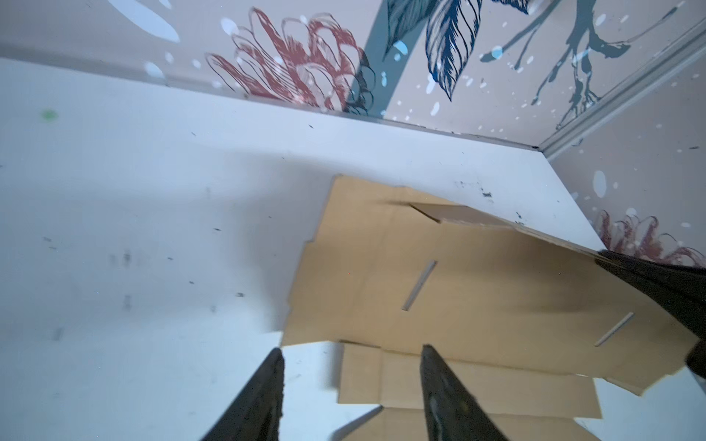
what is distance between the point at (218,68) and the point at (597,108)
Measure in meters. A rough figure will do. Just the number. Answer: 0.86
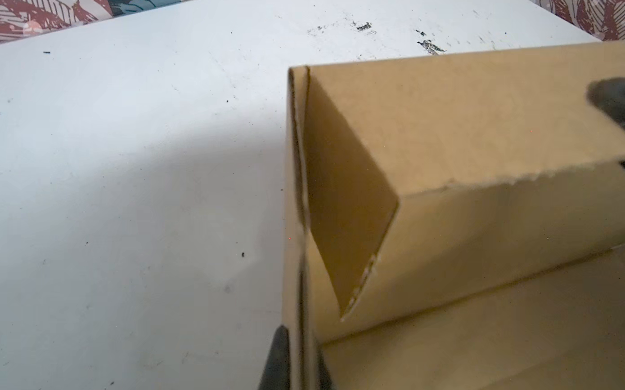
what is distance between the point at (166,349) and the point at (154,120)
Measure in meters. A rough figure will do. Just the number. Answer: 0.17
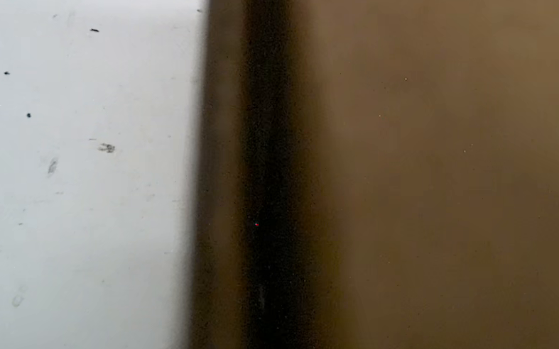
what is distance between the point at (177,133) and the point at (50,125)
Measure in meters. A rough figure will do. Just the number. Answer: 0.06
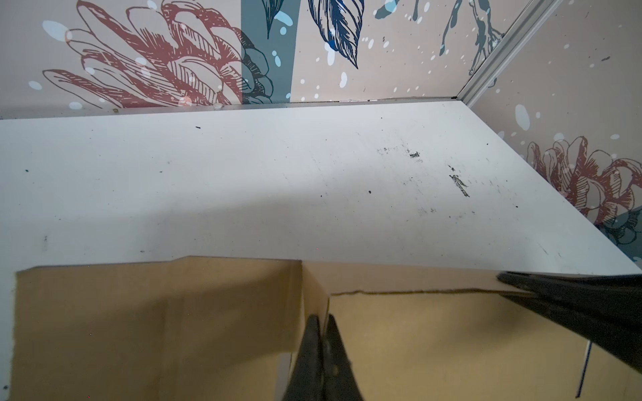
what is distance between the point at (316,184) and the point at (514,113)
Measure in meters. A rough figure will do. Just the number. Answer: 0.63
